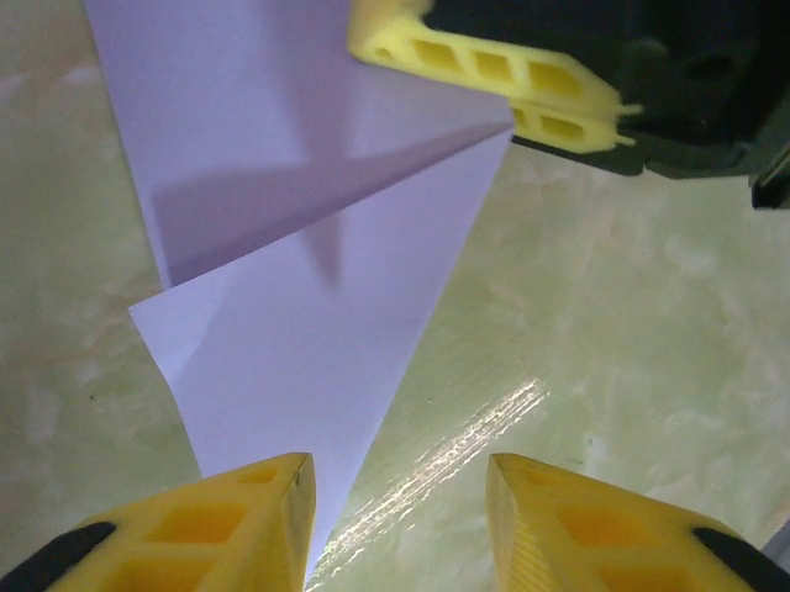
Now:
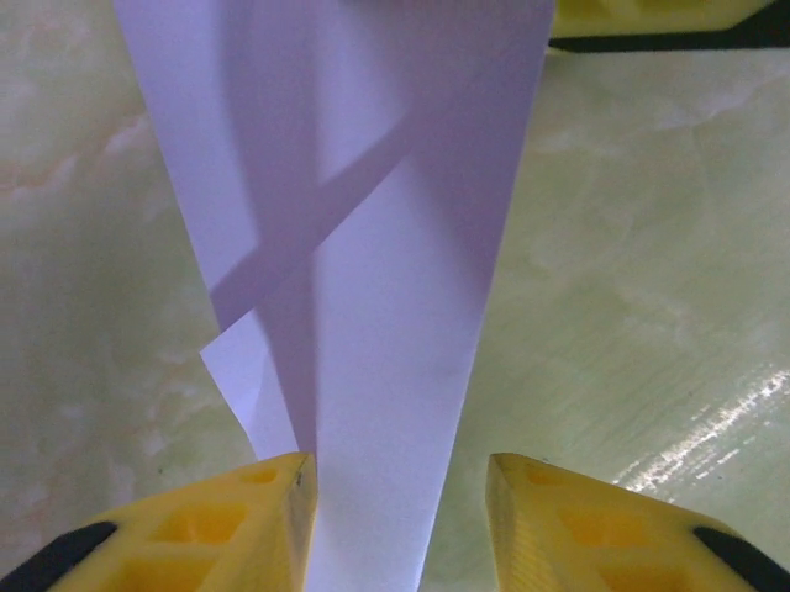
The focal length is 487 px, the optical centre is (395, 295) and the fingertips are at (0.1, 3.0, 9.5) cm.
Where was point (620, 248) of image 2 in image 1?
[492, 255]
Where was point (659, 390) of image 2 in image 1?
[505, 355]
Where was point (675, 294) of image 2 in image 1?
[521, 292]
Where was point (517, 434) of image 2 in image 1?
[411, 381]
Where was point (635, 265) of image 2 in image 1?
[499, 269]
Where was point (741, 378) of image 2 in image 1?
[552, 351]
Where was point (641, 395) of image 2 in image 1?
[494, 357]
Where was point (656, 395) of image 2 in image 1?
[503, 358]
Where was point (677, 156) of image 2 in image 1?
[531, 201]
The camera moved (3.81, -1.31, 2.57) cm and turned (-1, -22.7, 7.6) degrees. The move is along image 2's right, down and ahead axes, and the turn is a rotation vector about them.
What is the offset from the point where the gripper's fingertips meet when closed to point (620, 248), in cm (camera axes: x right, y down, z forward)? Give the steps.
In image 1: (492, 255)
Lens distortion: small
Corrected for the turn = (492, 255) rotated by (1, 22.7, -7.6) degrees = (714, 209)
Shift in x = 714 - 620 = 94 px
Pixels from centre = 714 - 395 = 319 px
Depth = (focal length * move right - pixels from centre * move ahead) / shift = (487 * 3.81 - 319 * 2.57) / 94 = (1855.47 - 819.83) / 94 = 1035.64 / 94 = 11.0 cm
Right of the camera = (x - centre x) * depth / focal length = (620 - 395) * 11.0 / 487 = 5.1 cm
Down from the camera = (y - centre y) * depth / focal length = (248 - 295) * 11.0 / 487 = -1.1 cm
From the fingertips = (right, down, depth) - fingertips = (5.1, -1.1, 11.0) - (0.1, 3.0, 9.5) = (5.0, -4.1, 1.5) cm
Would closing now pinch that exact spot? no
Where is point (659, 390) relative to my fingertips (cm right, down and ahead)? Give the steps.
In image 1: (505, 355)
Lens distortion: small
Corrected for the turn = (505, 355) rotated by (1, 22.7, -7.6) degrees = (749, 325)
Shift in x = 749 - 659 = 90 px
Pixels from centre = 749 - 395 = 354 px
Depth = (focal length * move right - pixels from centre * move ahead) / shift = (487 * 3.81 - 354 * 2.57) / 90 = (1855.47 - 909.78) / 90 = 945.69 / 90 = 10.5 cm
Right of the camera = (x - centre x) * depth / focal length = (659 - 395) * 10.5 / 487 = 5.7 cm
Down from the camera = (y - centre y) * depth / focal length = (390 - 295) * 10.5 / 487 = 2.0 cm
From the fingertips = (right, down, depth) - fingertips = (5.7, 2.0, 10.5) - (0.1, 3.0, 9.5) = (5.6, -1.0, 1.0) cm
Would closing now pinch that exact spot? no
